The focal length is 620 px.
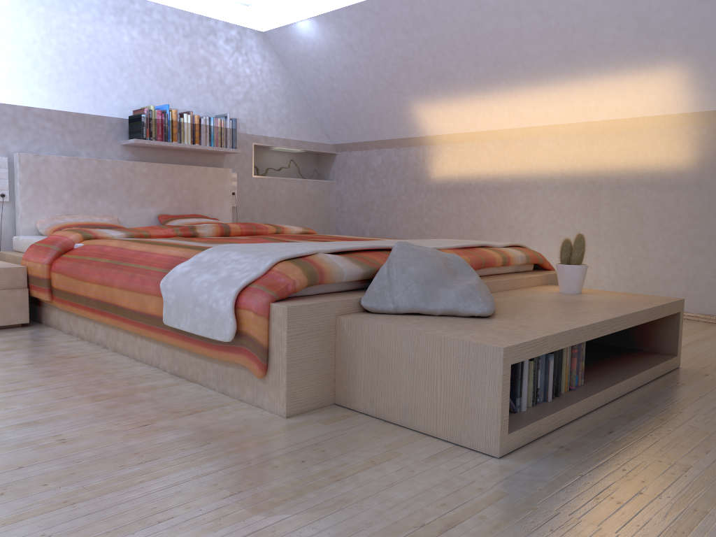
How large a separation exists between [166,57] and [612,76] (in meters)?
3.25

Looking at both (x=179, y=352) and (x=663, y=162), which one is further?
(x=663, y=162)

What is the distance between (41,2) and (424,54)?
266 cm

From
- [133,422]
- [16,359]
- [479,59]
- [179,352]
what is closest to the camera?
[133,422]

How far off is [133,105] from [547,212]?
10.5ft

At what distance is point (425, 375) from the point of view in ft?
6.02

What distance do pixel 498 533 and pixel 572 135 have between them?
3.74 m

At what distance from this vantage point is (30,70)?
4.12 m

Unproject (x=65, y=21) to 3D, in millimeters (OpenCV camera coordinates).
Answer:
(-2007, -1696, 4254)

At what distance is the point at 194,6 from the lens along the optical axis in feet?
16.2

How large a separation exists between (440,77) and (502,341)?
3.45 m

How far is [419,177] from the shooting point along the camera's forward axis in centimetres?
547

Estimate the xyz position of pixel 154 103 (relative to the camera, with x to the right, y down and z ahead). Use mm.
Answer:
(-1560, -1265, 4762)

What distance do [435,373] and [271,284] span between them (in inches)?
24.2

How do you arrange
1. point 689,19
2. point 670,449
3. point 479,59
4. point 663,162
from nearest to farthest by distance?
1. point 670,449
2. point 689,19
3. point 663,162
4. point 479,59

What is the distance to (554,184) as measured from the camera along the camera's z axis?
15.0 feet

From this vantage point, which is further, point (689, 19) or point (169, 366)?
point (689, 19)

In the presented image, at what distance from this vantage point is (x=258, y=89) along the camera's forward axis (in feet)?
17.8

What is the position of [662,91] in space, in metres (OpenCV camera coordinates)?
(1.90, -1.10, 3.86)

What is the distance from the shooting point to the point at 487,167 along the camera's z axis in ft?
16.3

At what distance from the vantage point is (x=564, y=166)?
4526mm

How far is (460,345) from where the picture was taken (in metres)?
1.74

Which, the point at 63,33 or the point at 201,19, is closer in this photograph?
the point at 63,33
